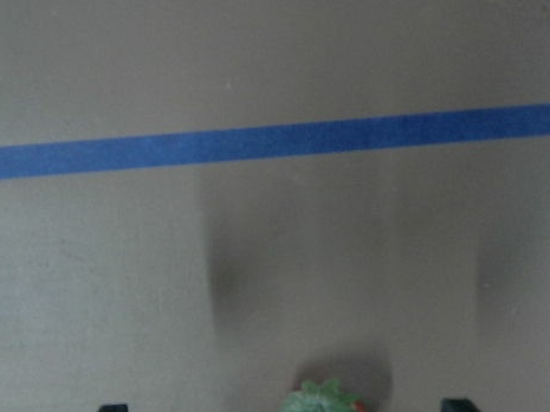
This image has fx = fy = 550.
> If I'm looking through this camera, how far away is point column 489, row 147?
a. 15.3 in b. 7.0 in c. 33.6 in
b
> camera to point column 174, row 217 distance pls
a. 14.1 in b. 6.8 in
b
> the camera and point column 534, row 129 less than 20 in apart?
a. Yes b. No
a
> What's the depth of point column 160, row 161 in this frame?
a. 1.6 in b. 6.7 in c. 3.3 in
b
> From where this photo was taken, how far away is point column 219, row 359?
a. 1.2 in b. 4.0 in c. 2.2 in d. 7.3 in
d
> In this picture, how far from the camera is point column 191, row 266?
a. 14.2 in b. 7.0 in
b
